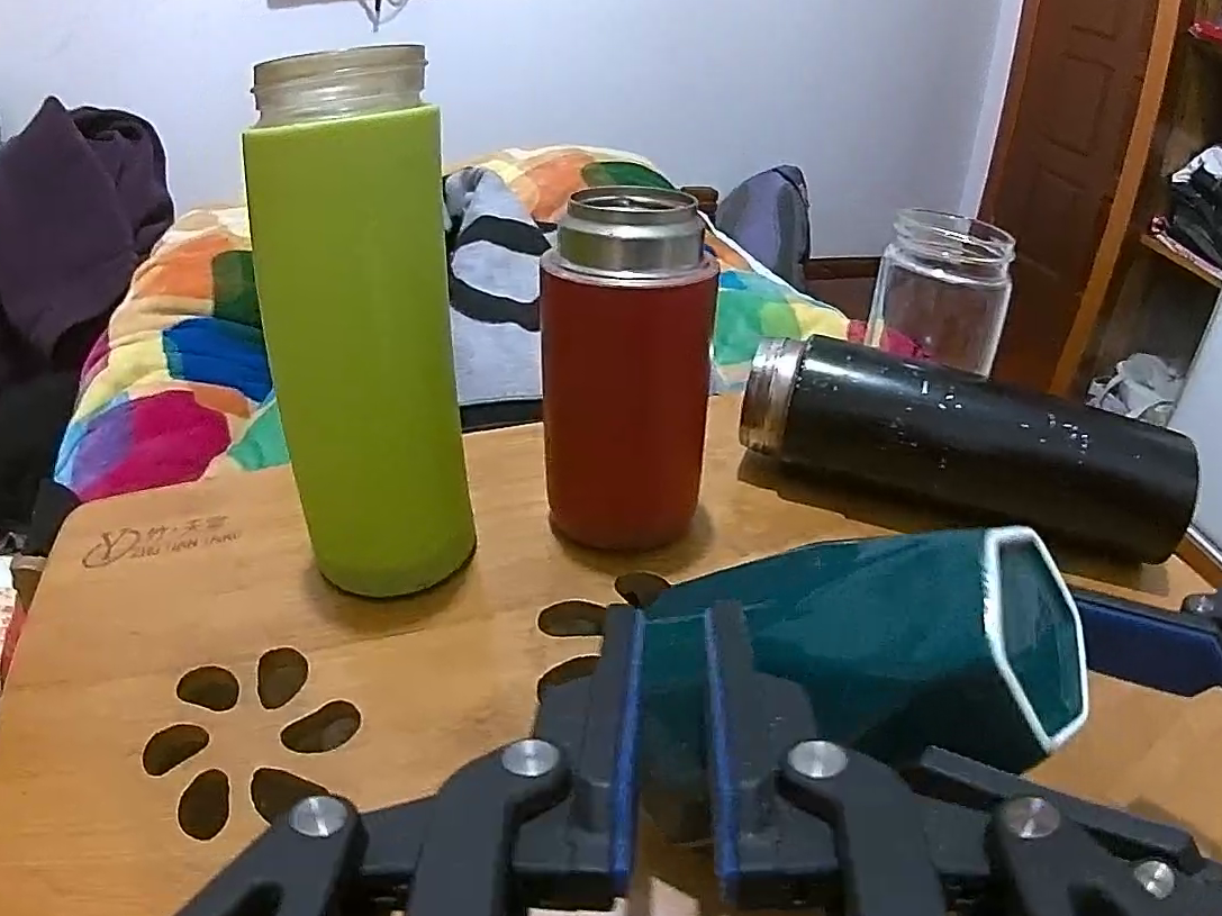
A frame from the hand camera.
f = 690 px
In a left-right flipped copy of this picture, which side would the red flask be on relative to the tall green bottle at [343, 147], left or right?
=> Left.
Of the tall green bottle at [343, 147] or the red flask, which one would someone be wrong to call the one on the left in this photo?
=> The red flask.
